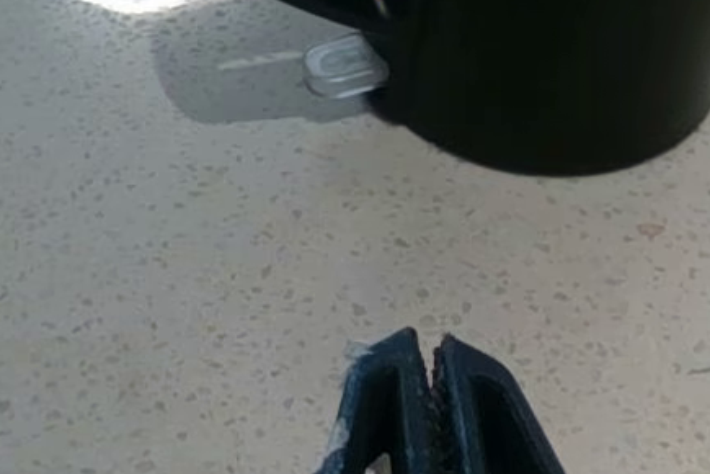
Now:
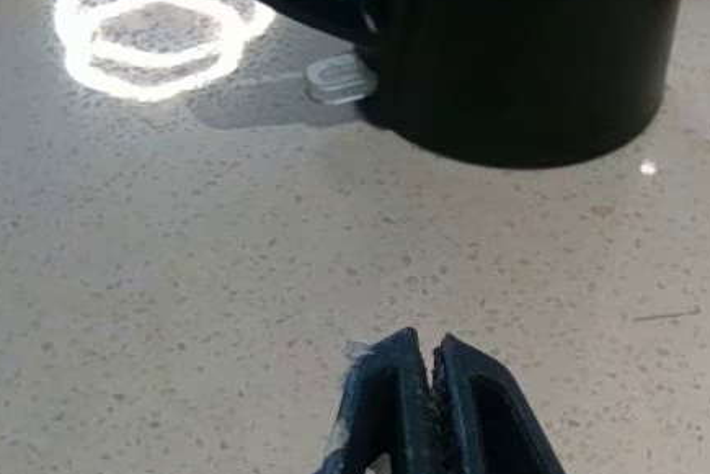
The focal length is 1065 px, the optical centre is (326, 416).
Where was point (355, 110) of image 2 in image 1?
[362, 102]
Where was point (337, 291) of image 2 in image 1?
[342, 335]
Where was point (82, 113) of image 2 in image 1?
[46, 103]
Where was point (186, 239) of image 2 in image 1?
[166, 267]
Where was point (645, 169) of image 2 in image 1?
[700, 176]
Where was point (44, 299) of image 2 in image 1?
[0, 345]
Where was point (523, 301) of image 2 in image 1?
[559, 348]
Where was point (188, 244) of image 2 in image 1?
[168, 273]
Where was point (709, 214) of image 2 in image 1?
out of view
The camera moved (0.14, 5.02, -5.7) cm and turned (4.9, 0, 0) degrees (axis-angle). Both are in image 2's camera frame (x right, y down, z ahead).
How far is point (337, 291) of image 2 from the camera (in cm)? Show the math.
Same point in image 1: (342, 335)
Lens distortion: small
With the camera's turn undone = (342, 335) rotated by (-4.9, 0, 0) degrees = (342, 426)
Disparity in y = 426 - 291 = 135 px
Pixels from centre = 426 - 416 = 10 px
Depth = (focal length * move down - pixels from centre * move ahead) / disparity = (1065 * 5.02 - 10 * (-5.7)) / 135 = (5346.3 - (-57)) / 135 = 5403.3 / 135 = 40.0 cm
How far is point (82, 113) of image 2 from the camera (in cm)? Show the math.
Same point in image 1: (46, 103)
Lens distortion: small
With the camera's turn undone = (46, 103) rotated by (-4.9, 0, 0) degrees = (52, 200)
Disparity in y = 200 - 113 = 87 px
Pixels from centre = 200 - 416 = -216 px
Depth = (focal length * move down - pixels from centre * move ahead) / disparity = (1065 * 5.02 - (-216) * (-5.7)) / 87 = (5346.3 - 1231.2) / 87 = 4115.1 / 87 = 47.3 cm
